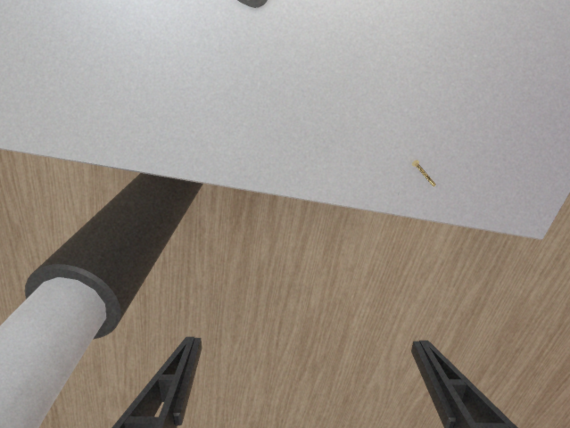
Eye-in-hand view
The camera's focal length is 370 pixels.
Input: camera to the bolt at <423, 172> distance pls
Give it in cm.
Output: 28.4 centimetres.
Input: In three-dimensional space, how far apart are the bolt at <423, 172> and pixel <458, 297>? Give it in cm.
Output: 119.0 centimetres.
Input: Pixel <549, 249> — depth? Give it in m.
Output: 1.216 metres.
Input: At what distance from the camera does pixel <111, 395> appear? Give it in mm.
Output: 1624 millimetres.
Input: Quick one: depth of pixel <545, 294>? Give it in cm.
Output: 129.6 centimetres.
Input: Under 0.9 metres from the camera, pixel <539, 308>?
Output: No.
